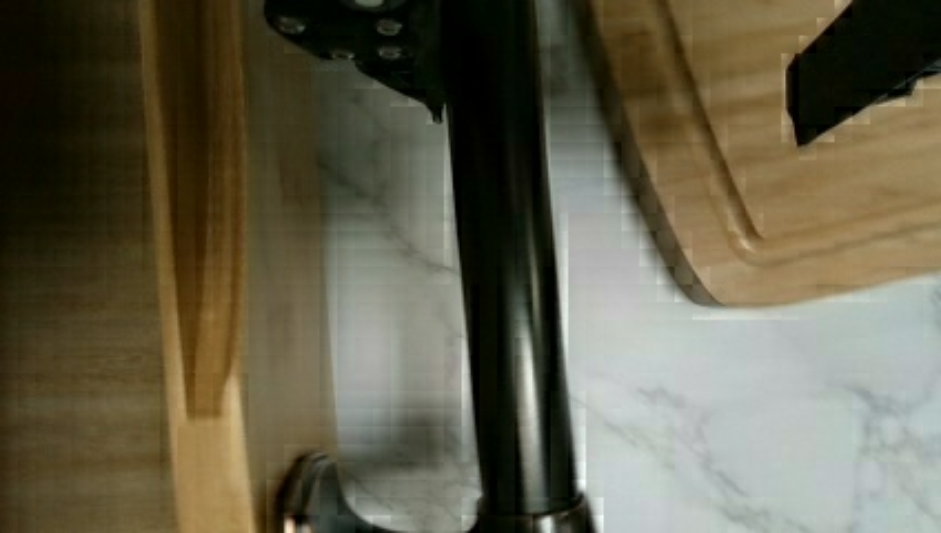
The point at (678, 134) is 1.9 cm above the counter.
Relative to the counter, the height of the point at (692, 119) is 1.9 cm.
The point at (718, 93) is 1.9 cm above the counter.
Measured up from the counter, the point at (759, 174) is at 1.8 cm.
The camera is 23.7 cm above the counter.
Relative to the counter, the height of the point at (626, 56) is 1.9 cm.
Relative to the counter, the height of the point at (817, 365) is 0.0 cm.
